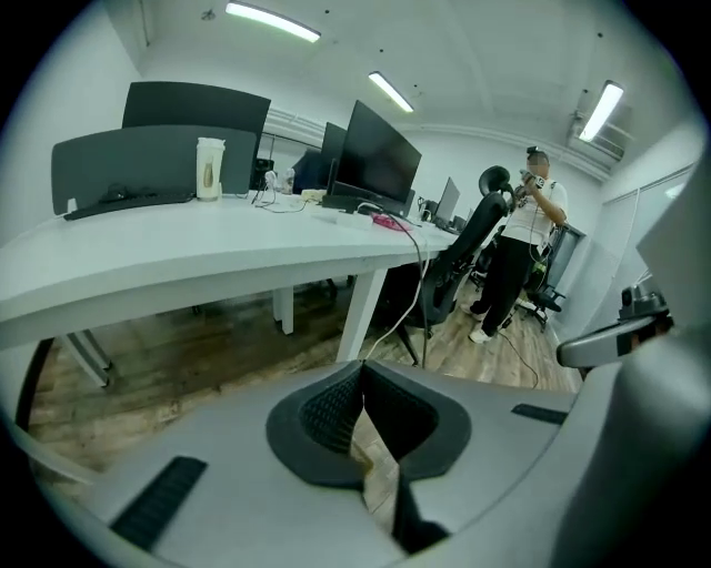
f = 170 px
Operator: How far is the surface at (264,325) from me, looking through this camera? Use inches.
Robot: about 38.4 in
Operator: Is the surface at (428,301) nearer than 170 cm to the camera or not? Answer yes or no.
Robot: yes
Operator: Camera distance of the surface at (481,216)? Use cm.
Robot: about 49.1 cm
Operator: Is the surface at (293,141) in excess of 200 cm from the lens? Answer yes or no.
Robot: yes
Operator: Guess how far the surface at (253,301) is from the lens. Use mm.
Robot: about 1137 mm
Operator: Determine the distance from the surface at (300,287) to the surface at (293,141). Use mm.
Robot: about 3282 mm
